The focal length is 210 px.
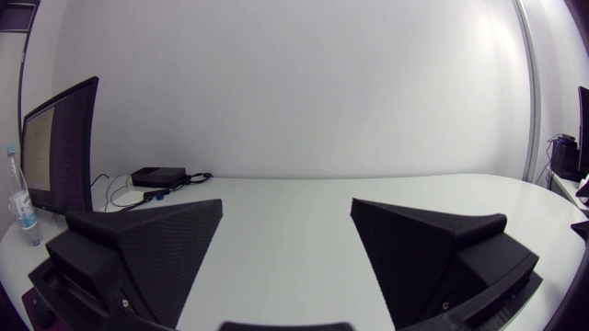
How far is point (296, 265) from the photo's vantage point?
35.1 cm

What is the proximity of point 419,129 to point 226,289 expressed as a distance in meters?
0.85

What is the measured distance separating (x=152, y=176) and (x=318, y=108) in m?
0.72

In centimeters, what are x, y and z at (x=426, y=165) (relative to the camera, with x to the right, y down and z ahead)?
(62.0, 7.2, 76.0)

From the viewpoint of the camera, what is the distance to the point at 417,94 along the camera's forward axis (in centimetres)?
70.0

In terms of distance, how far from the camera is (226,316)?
227mm

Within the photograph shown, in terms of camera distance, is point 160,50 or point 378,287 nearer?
point 378,287

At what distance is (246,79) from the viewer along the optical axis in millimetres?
765

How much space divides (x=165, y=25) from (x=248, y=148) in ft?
2.35

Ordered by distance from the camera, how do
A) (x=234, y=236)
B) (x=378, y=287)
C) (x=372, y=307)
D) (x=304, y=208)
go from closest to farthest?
(x=372, y=307) < (x=378, y=287) < (x=234, y=236) < (x=304, y=208)

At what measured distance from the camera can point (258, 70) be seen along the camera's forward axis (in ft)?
2.47

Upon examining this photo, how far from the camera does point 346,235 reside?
43.3cm

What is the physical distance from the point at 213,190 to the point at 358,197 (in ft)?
1.68

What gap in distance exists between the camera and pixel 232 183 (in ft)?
2.63

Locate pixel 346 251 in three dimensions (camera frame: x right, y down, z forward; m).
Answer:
(0.126, 0.207, 0.377)

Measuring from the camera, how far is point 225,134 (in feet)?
2.71

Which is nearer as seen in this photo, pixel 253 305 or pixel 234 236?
pixel 253 305

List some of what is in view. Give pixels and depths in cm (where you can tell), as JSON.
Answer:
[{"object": "water bottle", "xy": [22, 199]}, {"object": "black power brick", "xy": [157, 175], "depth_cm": 72.8}, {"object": "monitor", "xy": [61, 142]}]
